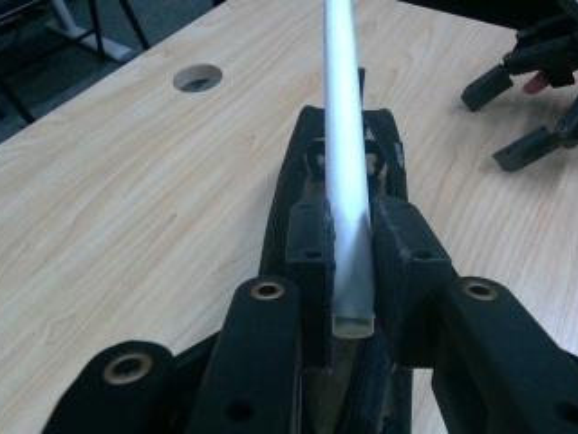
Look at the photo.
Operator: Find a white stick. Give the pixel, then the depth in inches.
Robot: (347, 172), 4.4 inches
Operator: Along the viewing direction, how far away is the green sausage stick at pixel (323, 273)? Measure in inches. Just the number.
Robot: not visible
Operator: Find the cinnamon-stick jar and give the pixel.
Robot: cinnamon-stick jar not visible
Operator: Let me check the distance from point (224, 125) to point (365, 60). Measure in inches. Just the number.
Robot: 6.5
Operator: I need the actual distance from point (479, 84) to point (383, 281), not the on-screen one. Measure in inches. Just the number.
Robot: 12.0
